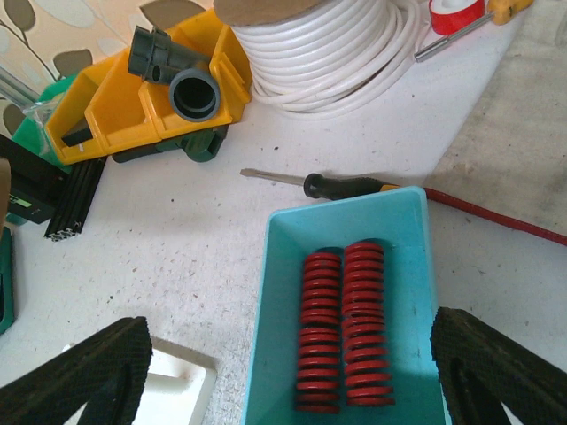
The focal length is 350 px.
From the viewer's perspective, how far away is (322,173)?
34.2 centimetres

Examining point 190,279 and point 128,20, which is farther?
point 128,20

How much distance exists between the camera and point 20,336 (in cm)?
44.8

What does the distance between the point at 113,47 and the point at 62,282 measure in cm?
38.5

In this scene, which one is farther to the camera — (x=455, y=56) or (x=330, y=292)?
(x=455, y=56)

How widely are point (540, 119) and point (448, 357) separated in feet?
0.809

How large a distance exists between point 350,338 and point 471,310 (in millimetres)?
82

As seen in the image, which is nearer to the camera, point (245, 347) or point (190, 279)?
point (245, 347)

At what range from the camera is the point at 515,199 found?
232 mm

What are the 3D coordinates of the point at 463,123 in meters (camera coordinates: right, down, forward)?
(0.158, -0.076, 0.295)

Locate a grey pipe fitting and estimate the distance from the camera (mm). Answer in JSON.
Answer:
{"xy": [182, 83], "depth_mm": 386}

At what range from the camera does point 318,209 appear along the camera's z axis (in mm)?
237

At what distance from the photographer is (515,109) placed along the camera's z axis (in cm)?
26.6

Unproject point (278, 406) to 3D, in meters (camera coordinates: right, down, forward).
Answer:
(-0.001, 0.122, 0.212)

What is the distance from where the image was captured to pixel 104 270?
0.433m

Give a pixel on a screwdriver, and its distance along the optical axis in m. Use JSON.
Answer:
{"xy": [345, 184], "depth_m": 0.294}

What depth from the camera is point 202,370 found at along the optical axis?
0.945 ft

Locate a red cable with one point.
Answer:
(496,217)

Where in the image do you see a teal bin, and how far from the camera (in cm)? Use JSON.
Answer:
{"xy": [416, 266], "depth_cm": 25.4}

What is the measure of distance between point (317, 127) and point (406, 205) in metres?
0.182

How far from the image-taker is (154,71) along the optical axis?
39.5cm
